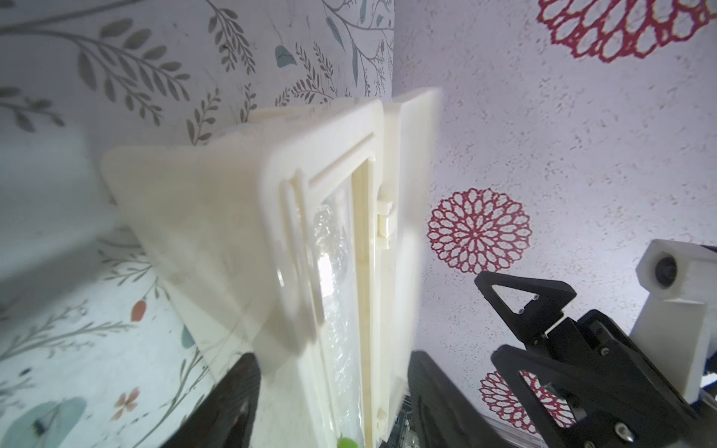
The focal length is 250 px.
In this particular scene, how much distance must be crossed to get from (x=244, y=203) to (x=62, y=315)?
86mm

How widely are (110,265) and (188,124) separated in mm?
66

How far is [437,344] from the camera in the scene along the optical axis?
2.021 feet

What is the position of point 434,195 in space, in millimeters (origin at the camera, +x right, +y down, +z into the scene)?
(176, -47, 471)

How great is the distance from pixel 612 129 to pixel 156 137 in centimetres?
50.7

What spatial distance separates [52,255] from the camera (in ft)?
0.272

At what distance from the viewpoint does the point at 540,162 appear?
38.3 cm

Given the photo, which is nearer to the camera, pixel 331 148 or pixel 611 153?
pixel 331 148

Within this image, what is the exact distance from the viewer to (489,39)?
34.9 cm

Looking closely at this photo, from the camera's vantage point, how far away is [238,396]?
74mm

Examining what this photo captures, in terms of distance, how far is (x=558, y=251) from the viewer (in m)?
0.423

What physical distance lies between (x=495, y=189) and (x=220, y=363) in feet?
1.490

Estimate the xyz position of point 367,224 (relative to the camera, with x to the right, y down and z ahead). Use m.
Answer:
(0.011, 0.001, 0.106)

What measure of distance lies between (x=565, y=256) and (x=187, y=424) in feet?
1.807

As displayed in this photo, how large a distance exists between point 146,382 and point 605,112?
1.761 ft

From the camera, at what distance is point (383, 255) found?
5.07 inches

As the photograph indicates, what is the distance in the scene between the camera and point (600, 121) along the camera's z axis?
339 millimetres

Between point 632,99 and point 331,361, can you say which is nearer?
point 331,361

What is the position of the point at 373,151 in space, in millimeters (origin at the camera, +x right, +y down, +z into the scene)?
(14, -28, 108)

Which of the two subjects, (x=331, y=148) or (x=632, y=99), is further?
(x=632, y=99)

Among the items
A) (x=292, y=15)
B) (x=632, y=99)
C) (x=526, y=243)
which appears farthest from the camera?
(x=526, y=243)

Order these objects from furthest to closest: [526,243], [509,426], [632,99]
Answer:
1. [509,426]
2. [526,243]
3. [632,99]

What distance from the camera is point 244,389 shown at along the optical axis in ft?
0.252
